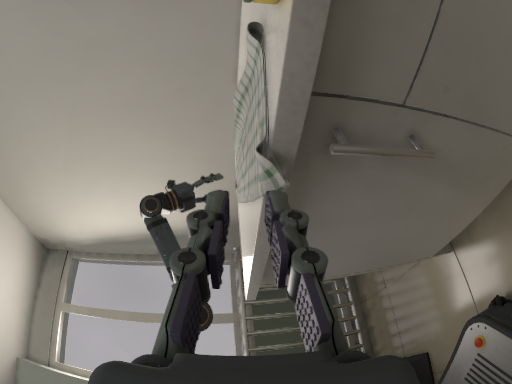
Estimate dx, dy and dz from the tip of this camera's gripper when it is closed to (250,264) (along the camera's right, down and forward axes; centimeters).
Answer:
(-0.7, 13.6, 36.3)

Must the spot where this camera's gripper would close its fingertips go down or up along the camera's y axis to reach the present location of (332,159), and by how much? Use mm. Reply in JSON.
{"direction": "up", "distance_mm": 62}

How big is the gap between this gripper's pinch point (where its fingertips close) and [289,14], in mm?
154

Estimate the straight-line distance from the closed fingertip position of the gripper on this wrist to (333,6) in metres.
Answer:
0.204

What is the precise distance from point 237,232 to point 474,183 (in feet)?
4.426

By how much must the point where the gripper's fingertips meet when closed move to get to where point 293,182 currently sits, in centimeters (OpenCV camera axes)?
(6.0, -3.1, 21.8)

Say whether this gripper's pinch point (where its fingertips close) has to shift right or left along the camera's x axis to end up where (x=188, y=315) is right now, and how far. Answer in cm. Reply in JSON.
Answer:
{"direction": "left", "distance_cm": 1.7}

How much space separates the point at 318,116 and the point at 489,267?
0.966 m

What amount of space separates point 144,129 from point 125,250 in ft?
3.812

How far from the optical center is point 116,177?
1082 millimetres

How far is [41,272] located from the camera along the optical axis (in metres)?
1.430

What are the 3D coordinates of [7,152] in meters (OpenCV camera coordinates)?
(-1.323, -0.210, 0.814)

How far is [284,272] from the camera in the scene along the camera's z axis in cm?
10.3

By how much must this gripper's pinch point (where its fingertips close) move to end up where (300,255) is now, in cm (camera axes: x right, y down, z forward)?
(2.3, 0.9, -4.4)

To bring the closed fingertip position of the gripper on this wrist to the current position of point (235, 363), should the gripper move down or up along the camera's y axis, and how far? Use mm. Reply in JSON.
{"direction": "down", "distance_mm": 22}

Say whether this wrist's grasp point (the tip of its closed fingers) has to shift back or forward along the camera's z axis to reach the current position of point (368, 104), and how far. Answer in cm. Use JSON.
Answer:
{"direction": "forward", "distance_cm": 12.2}

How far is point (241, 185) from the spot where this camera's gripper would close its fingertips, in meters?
0.533

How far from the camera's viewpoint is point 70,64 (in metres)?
0.621

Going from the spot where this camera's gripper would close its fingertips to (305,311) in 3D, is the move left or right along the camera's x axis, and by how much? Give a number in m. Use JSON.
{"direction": "right", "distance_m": 0.023}

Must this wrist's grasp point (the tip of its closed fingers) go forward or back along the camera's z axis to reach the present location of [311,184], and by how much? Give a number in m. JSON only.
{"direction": "forward", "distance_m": 0.226}
